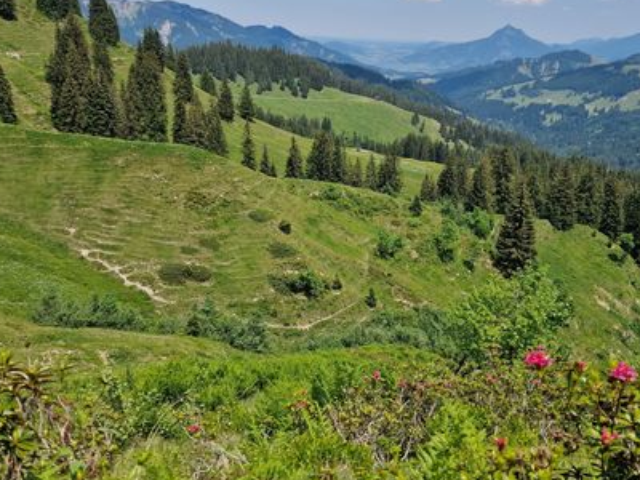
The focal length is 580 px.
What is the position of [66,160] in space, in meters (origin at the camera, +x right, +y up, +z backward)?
(-29.70, 9.29, -70.23)

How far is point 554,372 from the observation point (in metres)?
6.83

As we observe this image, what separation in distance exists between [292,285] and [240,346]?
21049 mm

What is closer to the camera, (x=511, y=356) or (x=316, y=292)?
(x=511, y=356)

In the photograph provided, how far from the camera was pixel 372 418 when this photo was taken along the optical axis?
7.91 metres

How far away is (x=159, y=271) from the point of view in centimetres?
6049

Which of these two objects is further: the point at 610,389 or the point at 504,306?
the point at 504,306

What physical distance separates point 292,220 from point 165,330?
32.4 meters

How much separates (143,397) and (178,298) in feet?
157

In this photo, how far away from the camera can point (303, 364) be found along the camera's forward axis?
19469 millimetres

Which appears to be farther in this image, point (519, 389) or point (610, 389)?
point (519, 389)

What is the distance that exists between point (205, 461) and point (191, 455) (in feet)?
2.66

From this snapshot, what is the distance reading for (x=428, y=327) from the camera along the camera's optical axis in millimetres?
59681

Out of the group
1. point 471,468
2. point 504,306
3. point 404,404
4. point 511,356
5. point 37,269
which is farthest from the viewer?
point 37,269

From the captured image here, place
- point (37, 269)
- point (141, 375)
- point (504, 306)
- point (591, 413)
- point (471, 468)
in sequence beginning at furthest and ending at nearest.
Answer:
point (37, 269) > point (504, 306) > point (141, 375) > point (591, 413) > point (471, 468)

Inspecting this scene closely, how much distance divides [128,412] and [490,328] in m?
29.9

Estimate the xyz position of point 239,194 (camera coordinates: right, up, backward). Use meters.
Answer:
(-10.21, 5.79, -74.74)

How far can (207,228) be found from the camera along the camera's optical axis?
225ft

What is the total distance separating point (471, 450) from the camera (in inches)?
148

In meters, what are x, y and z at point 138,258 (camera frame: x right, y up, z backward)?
(-18.78, -1.95, -61.56)

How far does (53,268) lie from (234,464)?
52920 millimetres

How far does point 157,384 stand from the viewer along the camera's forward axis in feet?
50.0

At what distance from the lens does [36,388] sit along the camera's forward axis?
409 centimetres
